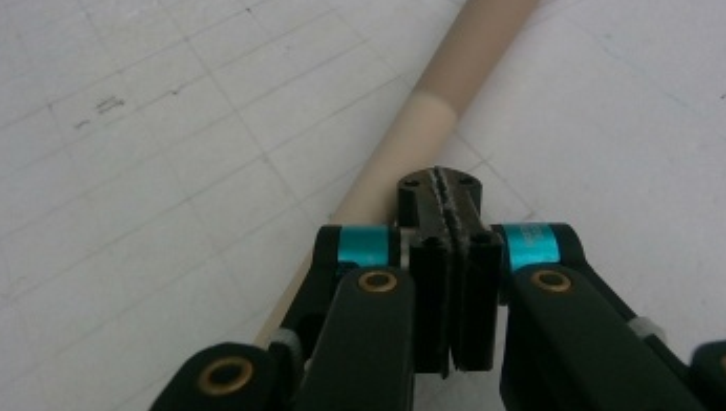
Query: what's the real distance the point at pixel (x=447, y=99) to the surface at (x=43, y=227)
Answer in mm. Digits only.
Result: 111
Query: Work out how far the surface at (x=259, y=244) is from the camera's viewpoint. Answer in mm. Digits only.
Result: 118
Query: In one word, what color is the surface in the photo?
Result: White
Query: Work out how far the surface at (x=40, y=17) is from the camera's viewpoint. Answer in mm. Digits only.
Result: 167
Query: How far is the point at pixel (x=447, y=99) from where the picture was taken in mm? Digits only.
Result: 104
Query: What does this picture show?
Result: A closed black robot gripper with teal bands is above a long tan rod lying on a white surface marked with faint grid lines.
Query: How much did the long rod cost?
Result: Can't tell from the photo.
